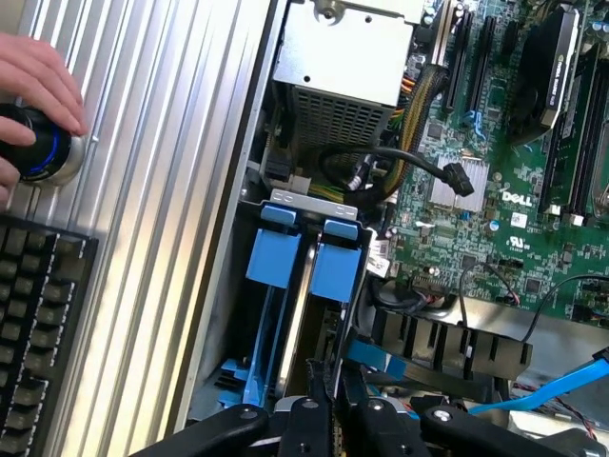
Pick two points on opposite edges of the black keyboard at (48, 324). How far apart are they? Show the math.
Actual span ~ 18.1 cm
Edges: (48, 228), (48, 431)
Span in the image = 431 - 228 = 203 px
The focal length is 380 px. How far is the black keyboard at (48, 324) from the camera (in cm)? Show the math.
Depth = focal length * actual span / span in the image = 380 * 18.1 / 203 = 33.9 cm
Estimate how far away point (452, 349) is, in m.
0.246
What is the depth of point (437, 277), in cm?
32.4
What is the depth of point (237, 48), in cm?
36.3
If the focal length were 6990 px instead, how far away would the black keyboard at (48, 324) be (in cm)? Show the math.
Depth = focal length * actual span / span in the image = 6990 * 18.1 / 203 = 623.2 cm
